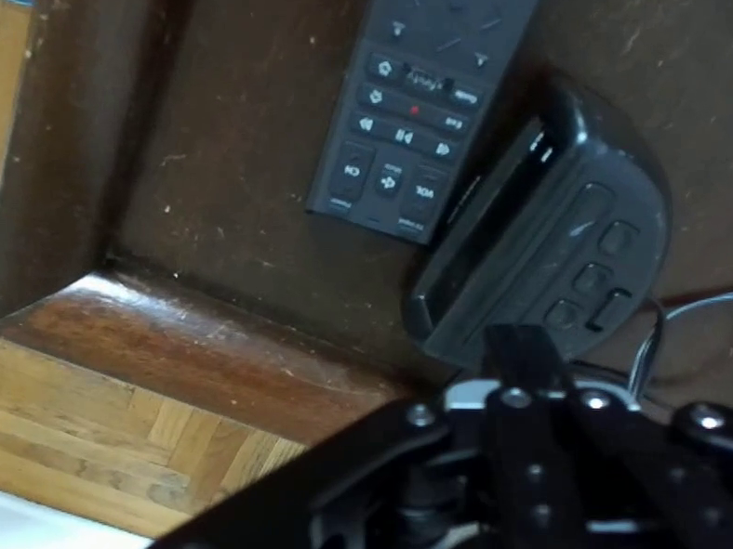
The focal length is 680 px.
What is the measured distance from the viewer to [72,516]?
1390 mm

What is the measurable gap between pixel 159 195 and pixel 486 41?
0.126m

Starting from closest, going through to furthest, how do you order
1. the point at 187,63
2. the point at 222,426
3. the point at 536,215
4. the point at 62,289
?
the point at 536,215
the point at 187,63
the point at 62,289
the point at 222,426

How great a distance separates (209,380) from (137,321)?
0.034 metres

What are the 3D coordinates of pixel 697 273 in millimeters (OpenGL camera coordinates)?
(127, 0, -259)

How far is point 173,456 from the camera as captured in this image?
1.297 meters

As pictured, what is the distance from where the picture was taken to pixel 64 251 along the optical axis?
241 millimetres

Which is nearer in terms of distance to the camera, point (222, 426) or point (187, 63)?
point (187, 63)

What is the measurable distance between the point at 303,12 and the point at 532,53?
0.073m

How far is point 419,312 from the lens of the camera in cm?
24.0

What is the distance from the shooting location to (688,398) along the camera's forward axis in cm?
29.5

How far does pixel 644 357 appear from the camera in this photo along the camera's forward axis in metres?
0.262

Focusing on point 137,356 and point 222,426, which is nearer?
point 137,356

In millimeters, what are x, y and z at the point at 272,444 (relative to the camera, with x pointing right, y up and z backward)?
(-176, -320, -1278)

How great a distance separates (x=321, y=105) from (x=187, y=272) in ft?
0.279

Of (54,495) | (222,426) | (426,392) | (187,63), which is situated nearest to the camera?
(187,63)

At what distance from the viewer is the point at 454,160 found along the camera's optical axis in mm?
217

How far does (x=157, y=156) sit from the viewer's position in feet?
0.788

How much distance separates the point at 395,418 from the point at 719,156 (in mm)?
179

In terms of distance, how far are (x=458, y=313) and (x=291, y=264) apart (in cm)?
7.2

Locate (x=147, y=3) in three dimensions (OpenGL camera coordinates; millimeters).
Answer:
(-65, 80, -206)

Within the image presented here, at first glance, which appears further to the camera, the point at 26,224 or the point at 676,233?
the point at 676,233

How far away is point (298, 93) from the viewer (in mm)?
227
